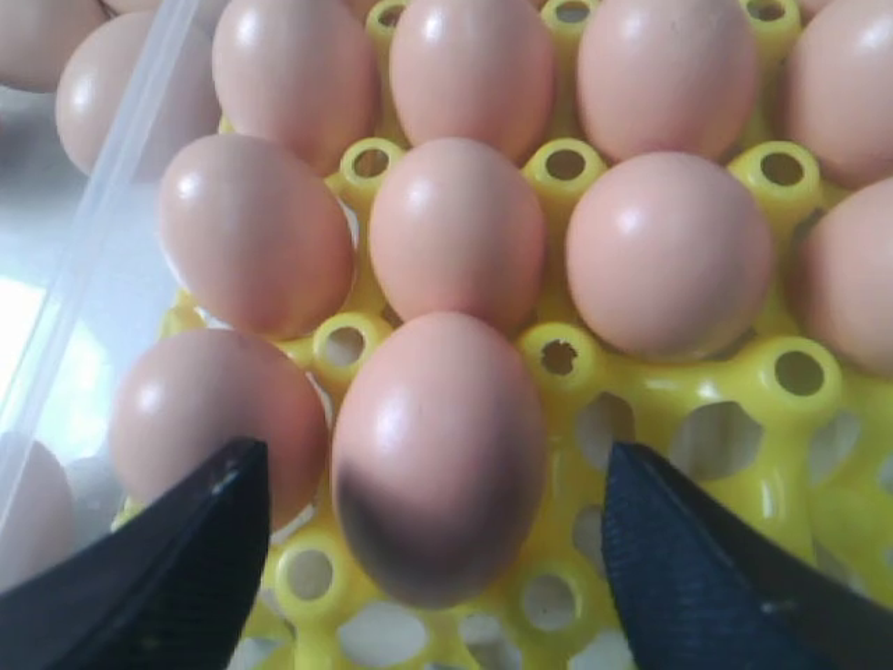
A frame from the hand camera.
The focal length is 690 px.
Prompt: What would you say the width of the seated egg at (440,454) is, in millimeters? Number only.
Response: 39

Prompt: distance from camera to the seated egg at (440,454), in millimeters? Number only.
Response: 113

